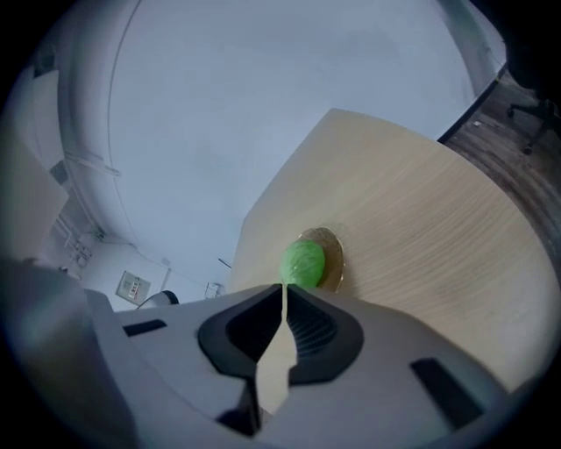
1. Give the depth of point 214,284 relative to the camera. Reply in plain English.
Maybe 204.5 centimetres.
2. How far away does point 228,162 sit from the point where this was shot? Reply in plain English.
74.9 centimetres from the camera.
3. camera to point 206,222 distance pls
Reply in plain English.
The depth is 116.8 centimetres.
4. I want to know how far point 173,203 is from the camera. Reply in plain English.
Its depth is about 97.4 centimetres.
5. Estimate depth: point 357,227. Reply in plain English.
Roughly 21.7 centimetres from the viewpoint.
